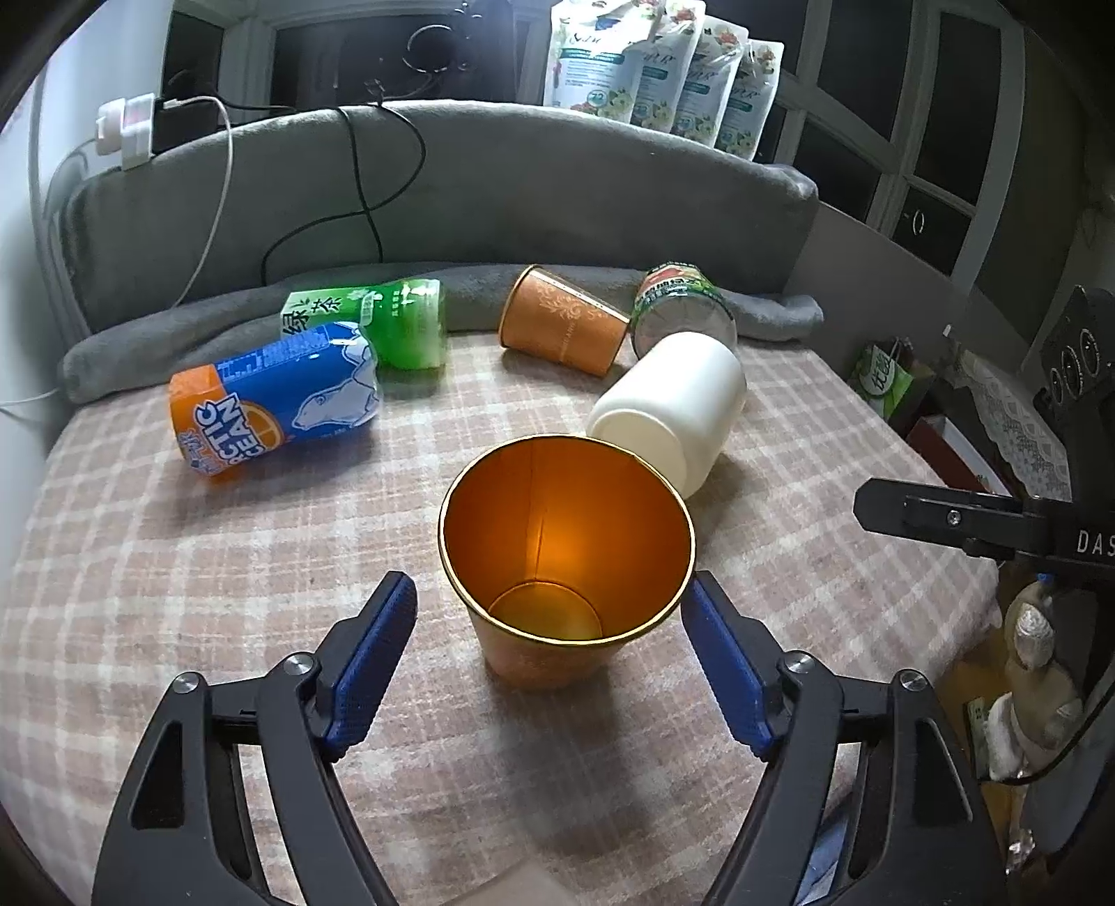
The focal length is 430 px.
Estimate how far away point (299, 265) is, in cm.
29.3
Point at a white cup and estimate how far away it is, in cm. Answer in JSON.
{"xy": [671, 410], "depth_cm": 19.3}
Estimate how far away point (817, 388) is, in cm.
38.3
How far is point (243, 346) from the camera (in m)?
0.271
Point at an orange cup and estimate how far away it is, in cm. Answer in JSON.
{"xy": [551, 319], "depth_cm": 28.8}
